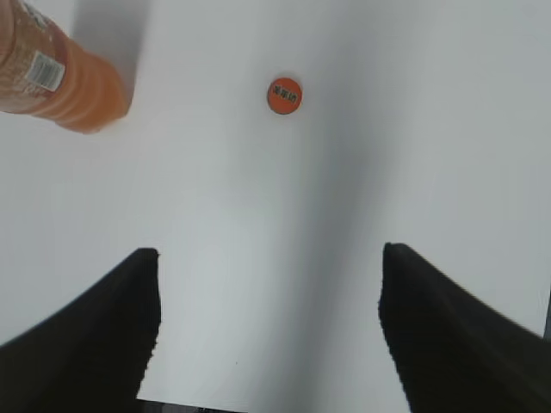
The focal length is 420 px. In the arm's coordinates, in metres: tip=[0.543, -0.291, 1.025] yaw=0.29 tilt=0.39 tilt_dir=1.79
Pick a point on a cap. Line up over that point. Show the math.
Cap: pixel (284, 95)
Going straight down, the gripper lands at: (260, 212)
Error right in the picture ≈ 0.021 m
Error up in the picture ≈ 0.097 m
Picture right, in the arm's axes = (cos(yaw), sin(yaw)) = (cos(0.29), sin(0.29)) = (0.958, 0.286)
Picture up, in the arm's axes = (-sin(yaw), cos(yaw)) = (-0.286, 0.958)
Move = error right · picture right + error up · picture up = 0.021 · (0.958, 0.286) + 0.097 · (-0.286, 0.958) = (-0.008, 0.099) m
New position = tip + move = (0.543, -0.291) + (-0.008, 0.099) = (0.535, -0.192) m
Distance to move = √((-0.008)² + 0.099²) = 0.099 m
Already lined up (within 0.02 m)? 0.099 ≥ 0.02, so no
